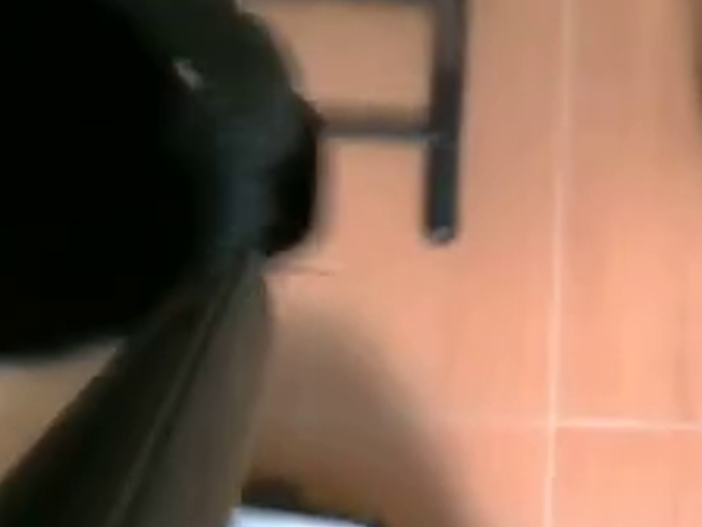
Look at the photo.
Question: How far into the scene is pixel (x=562, y=145), counting from the camera in mm?
Answer: Depth: 837 mm.

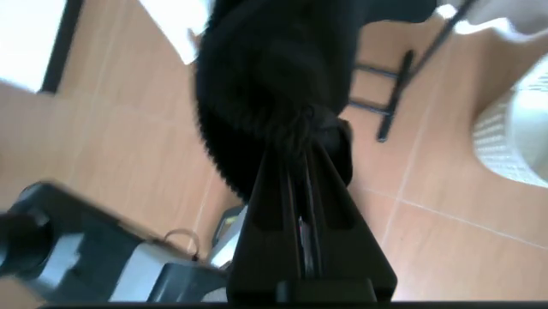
Question: How far into the scene is pixel (x=384, y=164), counting from the camera in mm?
Answer: Depth: 1198 mm.

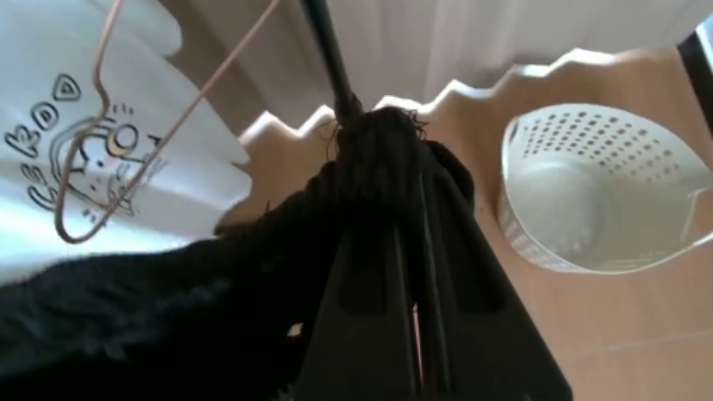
Question: How far into the scene is pixel (x=457, y=16), counting from the camera in mm?
Answer: Depth: 1025 mm.

